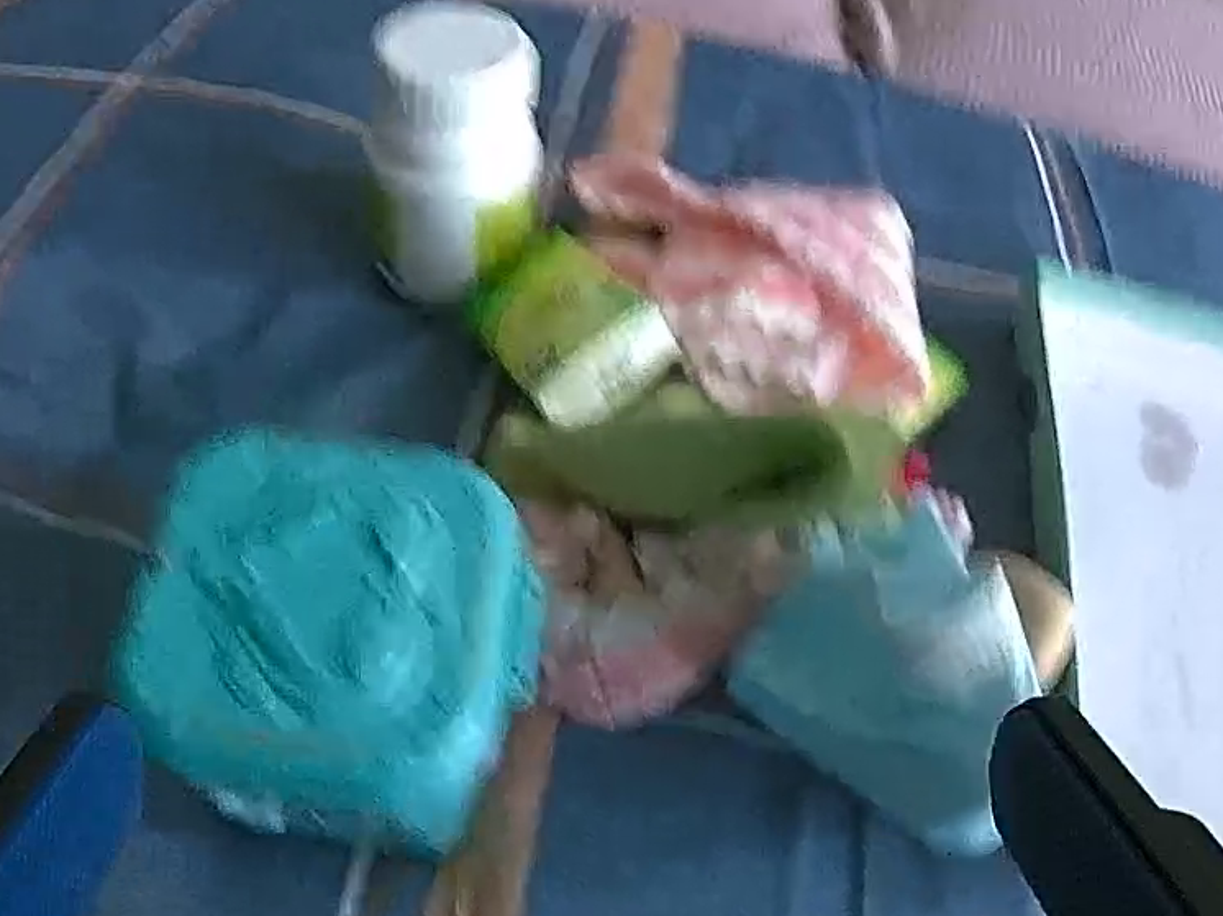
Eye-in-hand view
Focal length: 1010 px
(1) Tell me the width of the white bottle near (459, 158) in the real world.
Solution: Around 5.7 centimeters.
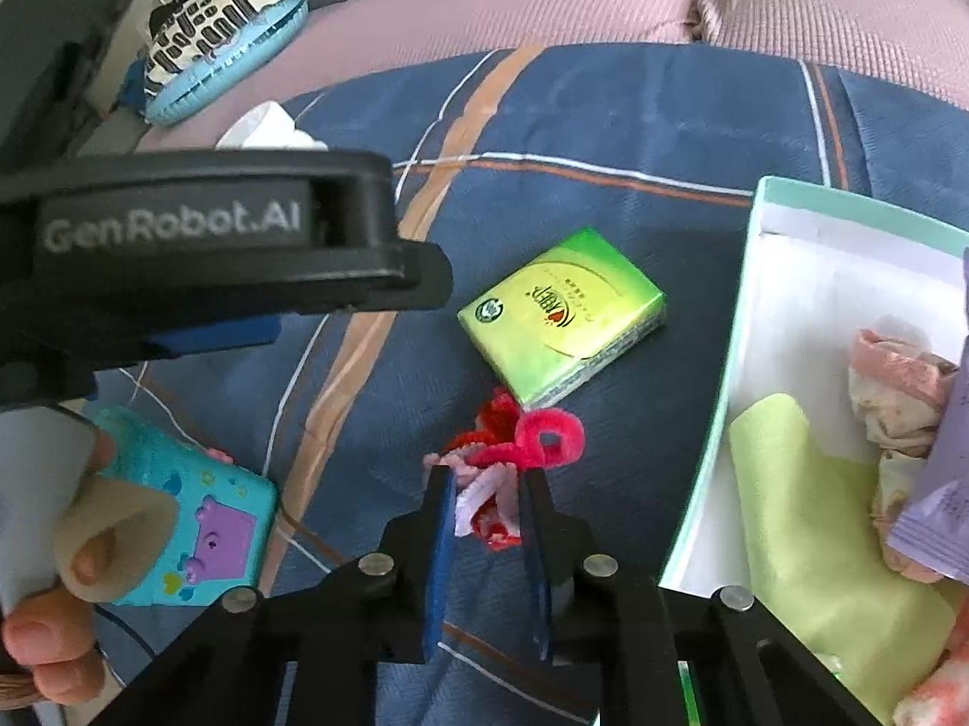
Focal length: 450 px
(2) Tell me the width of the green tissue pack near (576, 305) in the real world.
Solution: Around 6.2 centimeters.
